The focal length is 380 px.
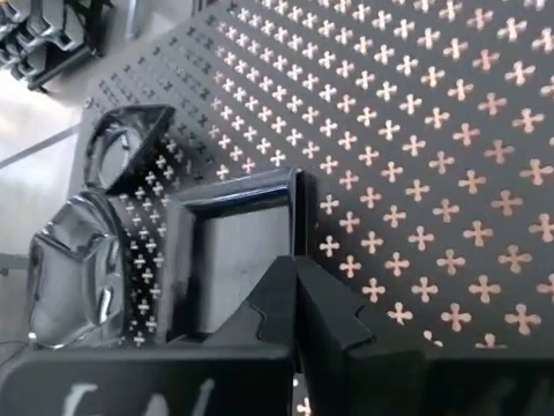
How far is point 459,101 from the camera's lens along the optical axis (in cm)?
12.1

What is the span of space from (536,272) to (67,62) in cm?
310.9

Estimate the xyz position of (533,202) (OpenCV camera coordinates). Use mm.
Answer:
(70, -1, 103)

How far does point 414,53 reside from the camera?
0.134m

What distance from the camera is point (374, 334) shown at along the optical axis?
0.063 meters

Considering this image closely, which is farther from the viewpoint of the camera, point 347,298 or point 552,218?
point 552,218

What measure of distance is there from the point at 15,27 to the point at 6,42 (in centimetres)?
22.4

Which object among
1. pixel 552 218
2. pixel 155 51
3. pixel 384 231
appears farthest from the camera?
pixel 155 51

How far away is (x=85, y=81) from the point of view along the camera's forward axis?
8.414ft

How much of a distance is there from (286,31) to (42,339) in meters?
0.186

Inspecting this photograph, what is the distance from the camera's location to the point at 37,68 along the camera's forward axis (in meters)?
2.626

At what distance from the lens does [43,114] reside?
2.862 m

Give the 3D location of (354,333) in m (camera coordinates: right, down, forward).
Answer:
(0.013, 0.021, 0.063)

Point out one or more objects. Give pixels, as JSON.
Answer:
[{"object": "square plate", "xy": [234, 260]}]

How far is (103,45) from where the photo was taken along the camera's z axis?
8.332 feet

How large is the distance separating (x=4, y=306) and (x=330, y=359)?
109.95 inches

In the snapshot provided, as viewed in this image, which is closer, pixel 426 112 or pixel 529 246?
pixel 529 246

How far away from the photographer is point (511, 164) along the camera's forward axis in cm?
10.9
